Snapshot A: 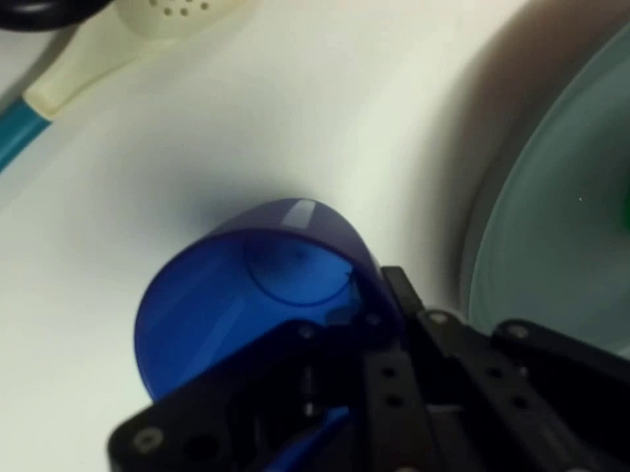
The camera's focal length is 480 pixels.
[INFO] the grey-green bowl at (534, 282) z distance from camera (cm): 27.4
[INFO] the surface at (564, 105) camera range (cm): 22.0
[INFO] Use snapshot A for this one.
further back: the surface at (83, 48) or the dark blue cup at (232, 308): dark blue cup at (232, 308)
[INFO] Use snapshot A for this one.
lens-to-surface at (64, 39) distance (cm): 15.3
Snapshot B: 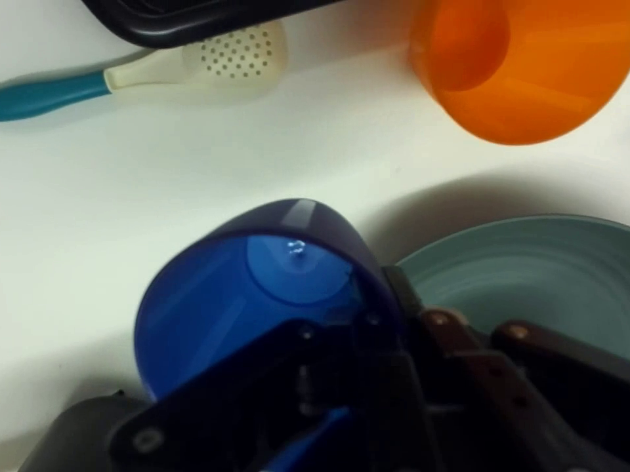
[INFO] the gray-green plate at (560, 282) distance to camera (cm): 30.1
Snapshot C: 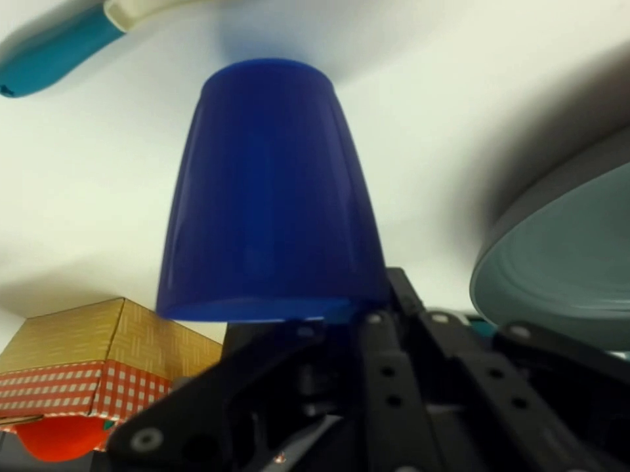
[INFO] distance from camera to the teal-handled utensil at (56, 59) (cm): 17.3
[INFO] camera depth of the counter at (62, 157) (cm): 23.8
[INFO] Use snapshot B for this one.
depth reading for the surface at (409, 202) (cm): 28.1
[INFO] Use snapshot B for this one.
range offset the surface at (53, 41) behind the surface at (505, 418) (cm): 15.0
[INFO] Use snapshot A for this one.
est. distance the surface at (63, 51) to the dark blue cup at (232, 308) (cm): 10.7
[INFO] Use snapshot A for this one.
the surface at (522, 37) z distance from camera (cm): 20.9
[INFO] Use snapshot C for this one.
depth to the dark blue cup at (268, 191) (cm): 13.8
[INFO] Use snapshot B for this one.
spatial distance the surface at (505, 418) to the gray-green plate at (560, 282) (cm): 24.4
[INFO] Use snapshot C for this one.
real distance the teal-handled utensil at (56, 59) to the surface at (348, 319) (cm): 14.2
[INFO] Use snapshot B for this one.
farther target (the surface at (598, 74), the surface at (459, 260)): surface at (459, 260)
